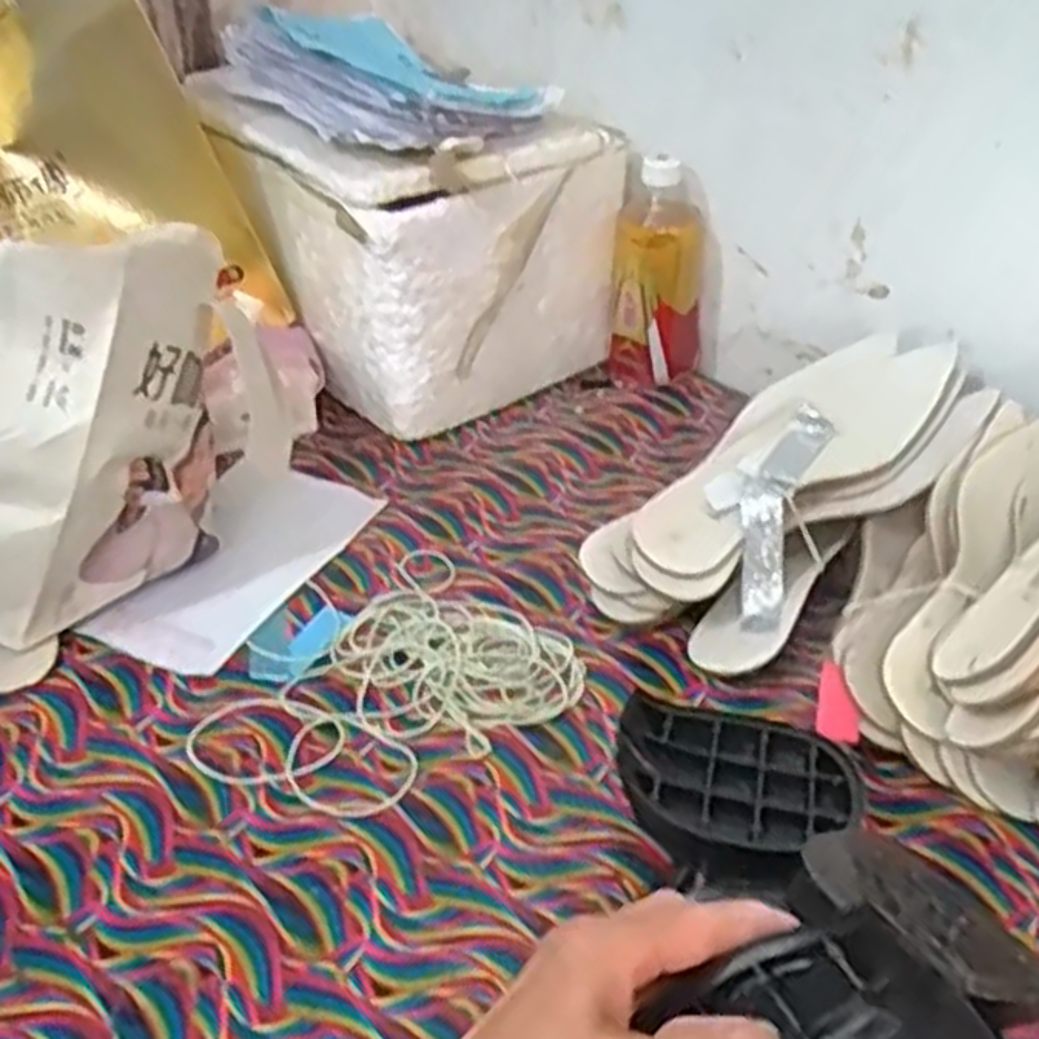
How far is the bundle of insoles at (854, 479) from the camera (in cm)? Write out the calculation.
Opposite edges: (625, 624), (957, 344)
Physical size ≈ 27.8 cm
Size in the image = sqrt((957 - 625)^2 + (624 - 344)^2) = 434 px
Focal length ≈ 1080 px
Depth = focal length * physical size / size in the image = 1080 * 27.8 / 434 = 69.2 cm
